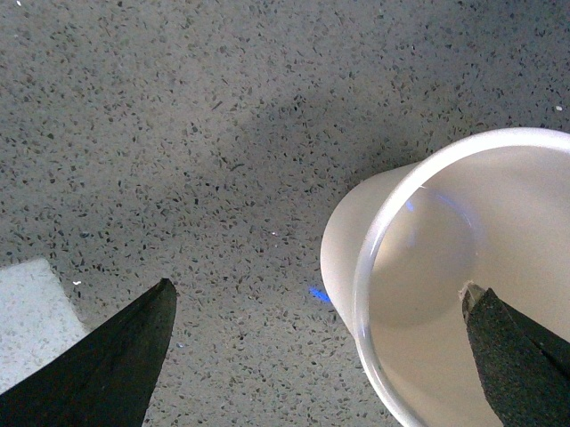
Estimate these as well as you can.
> how far away is the surface at x=276, y=78 from the camera in this shot
Report lengths in centimetres. Tell me briefly.
Looks like 17 cm.
> how far away is the surface at x=75, y=182 from the camera in this shot
Report lengths in centimetres. Tell me briefly.
Looks like 17 cm.
> how far away is the surface at x=130, y=360 from the camera in this shot
Report lengths in centimetres. Tell me briefly.
Looks like 8 cm.
> how far away is the surface at x=160, y=395 from the camera in this shot
Report lengths in centimetres. Tell me briefly.
Looks like 17 cm.
> how far away is the surface at x=20, y=320 from the camera in this shot
Report lengths in centimetres. Tell me briefly.
Looks like 17 cm.
> how far away is the surface at x=277, y=105 from the camera in this shot
Report lengths in centimetres. Tell me briefly.
Looks like 17 cm.
